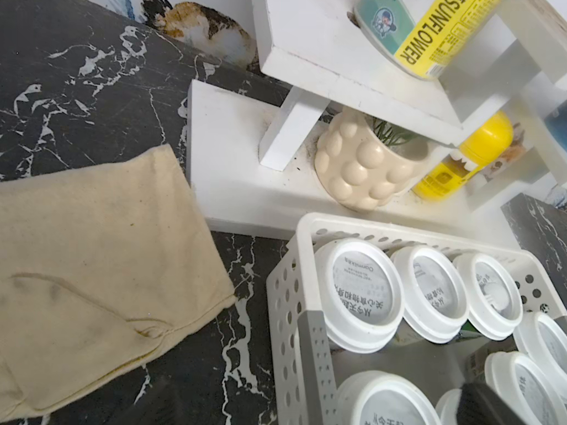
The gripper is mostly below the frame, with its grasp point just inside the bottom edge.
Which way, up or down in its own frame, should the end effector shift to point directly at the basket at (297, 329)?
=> To aim directly at the basket at (297, 329), the end effector must shift, in its own frame, down.
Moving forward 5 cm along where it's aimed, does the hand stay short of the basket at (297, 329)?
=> yes
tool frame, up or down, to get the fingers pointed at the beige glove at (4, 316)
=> In the end effector's frame, pointing straight at the beige glove at (4, 316) requires the gripper to move down.
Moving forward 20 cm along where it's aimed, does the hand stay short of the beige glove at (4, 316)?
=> no
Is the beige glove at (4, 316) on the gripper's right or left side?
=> For alignment with the beige glove at (4, 316), the direction of travel is left.
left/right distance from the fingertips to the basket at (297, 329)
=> Seen from the wrist camera, the basket at (297, 329) is offset from the fingertips by 1.7 cm left.
